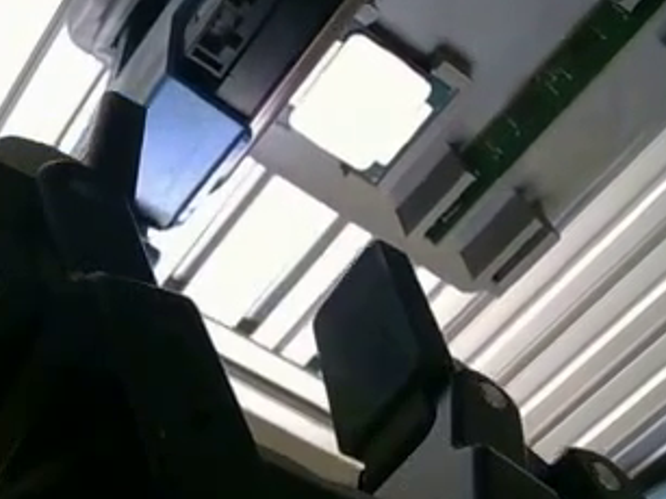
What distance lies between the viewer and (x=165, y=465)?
0.238 ft

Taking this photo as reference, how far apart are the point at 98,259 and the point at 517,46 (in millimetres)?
255

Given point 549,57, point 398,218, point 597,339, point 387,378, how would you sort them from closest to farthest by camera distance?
point 387,378 → point 549,57 → point 398,218 → point 597,339

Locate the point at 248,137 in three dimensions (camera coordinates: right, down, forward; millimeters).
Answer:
(-17, -22, 171)

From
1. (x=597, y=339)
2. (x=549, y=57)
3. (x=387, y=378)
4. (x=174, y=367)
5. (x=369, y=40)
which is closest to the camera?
(x=174, y=367)

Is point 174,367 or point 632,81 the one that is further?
point 632,81

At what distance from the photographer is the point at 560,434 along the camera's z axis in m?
0.44

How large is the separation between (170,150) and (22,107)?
17.7 centimetres

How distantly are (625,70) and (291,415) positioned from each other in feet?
0.69

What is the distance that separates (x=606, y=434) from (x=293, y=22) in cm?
34.3

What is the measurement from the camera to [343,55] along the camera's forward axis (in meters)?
0.30

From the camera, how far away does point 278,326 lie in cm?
38.6

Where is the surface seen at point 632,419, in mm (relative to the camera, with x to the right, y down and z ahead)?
(145, 83, 442)

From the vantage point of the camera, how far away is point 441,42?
12.56 inches

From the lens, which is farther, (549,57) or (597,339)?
(597,339)

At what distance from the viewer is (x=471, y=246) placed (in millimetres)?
359

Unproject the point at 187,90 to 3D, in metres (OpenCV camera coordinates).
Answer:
(-0.028, -0.031, 0.162)

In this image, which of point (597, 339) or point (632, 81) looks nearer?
point (632, 81)

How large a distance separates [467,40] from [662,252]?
0.14 m

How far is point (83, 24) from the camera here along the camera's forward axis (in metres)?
0.30

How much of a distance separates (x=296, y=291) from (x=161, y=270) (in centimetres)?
6.0

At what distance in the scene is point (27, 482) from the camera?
72 mm

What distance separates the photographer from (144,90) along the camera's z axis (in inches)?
6.58
